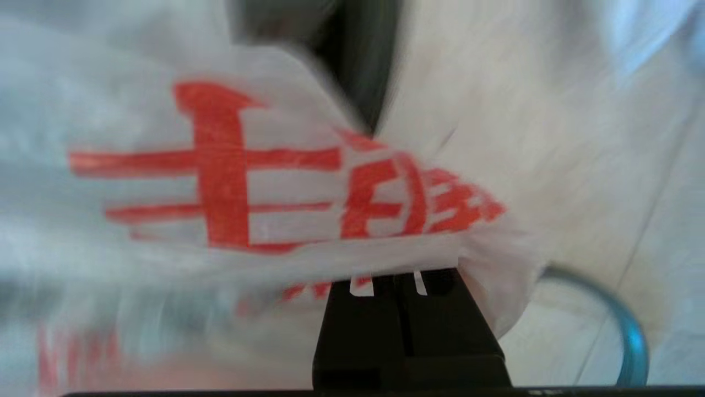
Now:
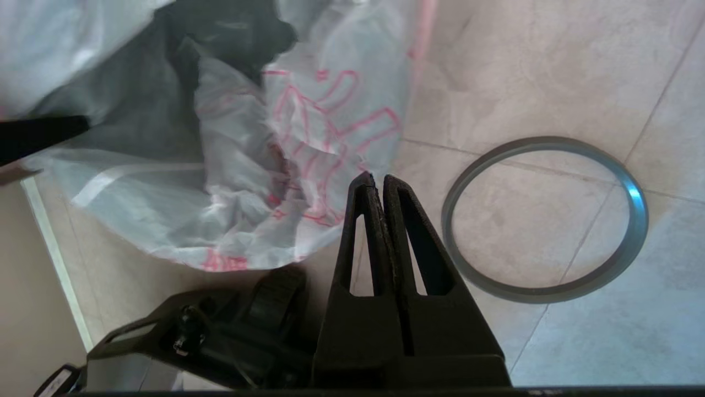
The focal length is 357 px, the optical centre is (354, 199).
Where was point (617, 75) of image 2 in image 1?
[605, 201]
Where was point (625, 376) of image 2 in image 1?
out of view
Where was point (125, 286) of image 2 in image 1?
out of view
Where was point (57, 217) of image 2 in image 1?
out of view
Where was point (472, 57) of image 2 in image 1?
[457, 173]
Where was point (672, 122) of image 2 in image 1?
[657, 251]
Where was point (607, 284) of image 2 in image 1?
out of view
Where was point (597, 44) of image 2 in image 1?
[585, 169]
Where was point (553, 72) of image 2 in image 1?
[543, 194]
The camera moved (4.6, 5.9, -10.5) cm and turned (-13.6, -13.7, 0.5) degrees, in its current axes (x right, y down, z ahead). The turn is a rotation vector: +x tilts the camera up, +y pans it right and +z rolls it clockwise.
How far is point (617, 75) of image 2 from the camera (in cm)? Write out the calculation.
Same point in image 1: (605, 201)
Lens distortion: small
With the camera's turn undone = (605, 201) rotated by (13.6, 13.7, -0.5) degrees = (774, 101)
Disparity in x = 774 - 617 = 157 px
Pixels from centre = 774 - 354 = 420 px
Depth = (focal length × move right - pixels from centre × move ahead) / disparity = (357 × 4.6 - 420 × (-10.5)) / 157 = (1642.2 - (-4410)) / 157 = 6052.2 / 157 = 38.5 cm
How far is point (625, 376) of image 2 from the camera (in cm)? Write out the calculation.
Same point in image 1: out of view, so can't triangulate
Depth by eye ≈ 56.9 cm
